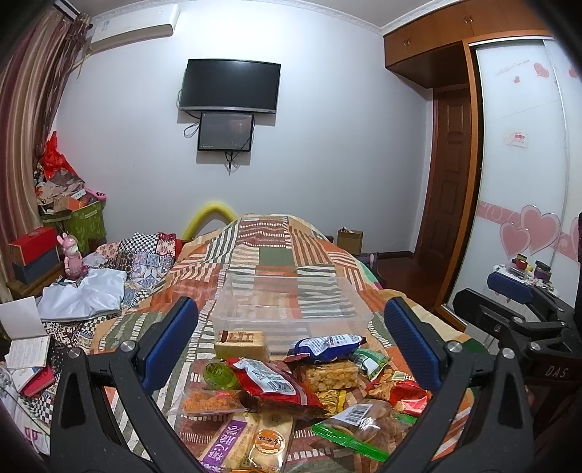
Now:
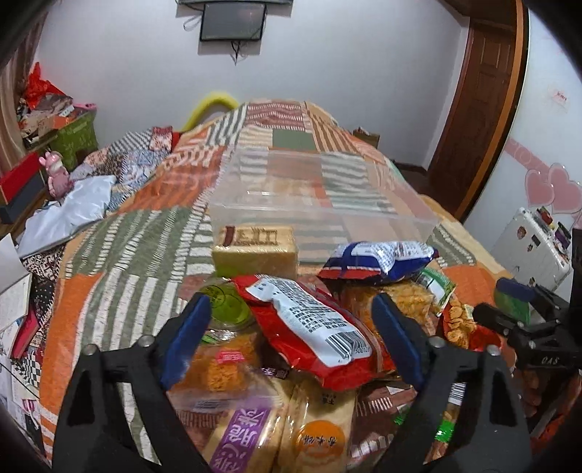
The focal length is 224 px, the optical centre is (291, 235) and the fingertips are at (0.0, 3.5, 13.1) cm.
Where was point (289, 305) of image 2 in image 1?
[252, 369]
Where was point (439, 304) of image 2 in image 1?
[372, 373]
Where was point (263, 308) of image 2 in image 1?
[240, 372]
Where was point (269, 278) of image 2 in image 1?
[246, 359]
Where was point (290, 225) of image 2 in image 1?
[264, 330]
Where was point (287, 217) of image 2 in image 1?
[265, 324]
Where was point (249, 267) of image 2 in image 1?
[236, 354]
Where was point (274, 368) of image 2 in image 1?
[249, 408]
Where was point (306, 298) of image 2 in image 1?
[264, 368]
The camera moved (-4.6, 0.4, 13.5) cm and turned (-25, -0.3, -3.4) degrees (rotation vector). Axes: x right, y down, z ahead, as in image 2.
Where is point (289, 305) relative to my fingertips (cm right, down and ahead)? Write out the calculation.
Match in image 1: (252, 369)
Lens distortion: too large to triangulate
Depth by eye ≈ 11.9 cm
Right of the camera ≈ -0.1 cm
Down from the camera ≈ 3.9 cm
From the fingertips = (right, down, depth) - fingertips = (-0.1, 3.9, 11.9) - (0.0, 3.5, 13.1) = (-0.1, 0.4, -1.2) cm
Between the fingers? yes
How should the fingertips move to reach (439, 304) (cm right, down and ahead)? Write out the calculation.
Match in image 1: (372, 373)
Lens distortion: too large to triangulate
Depth by eye ≈ 19.4 cm
Right of the camera ≈ 15.9 cm
Down from the camera ≈ 7.5 cm
From the fingertips = (right, down, depth) - fingertips = (15.9, 7.5, 19.4) - (0.0, 3.5, 13.1) = (15.9, 4.0, 6.3) cm
Between the fingers? no
